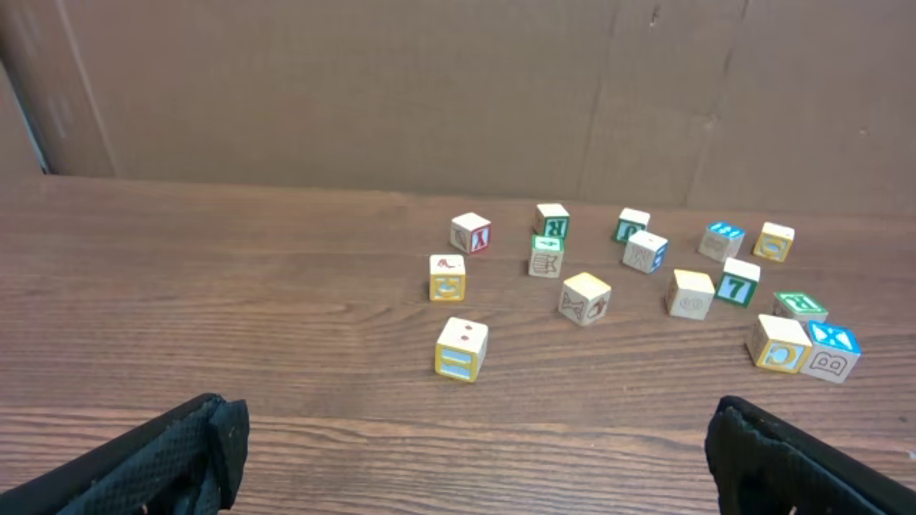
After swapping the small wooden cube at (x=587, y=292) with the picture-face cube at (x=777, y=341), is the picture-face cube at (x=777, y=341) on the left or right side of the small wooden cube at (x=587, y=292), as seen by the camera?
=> left
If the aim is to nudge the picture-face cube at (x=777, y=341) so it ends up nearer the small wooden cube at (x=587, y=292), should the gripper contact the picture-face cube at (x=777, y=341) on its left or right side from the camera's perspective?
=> right
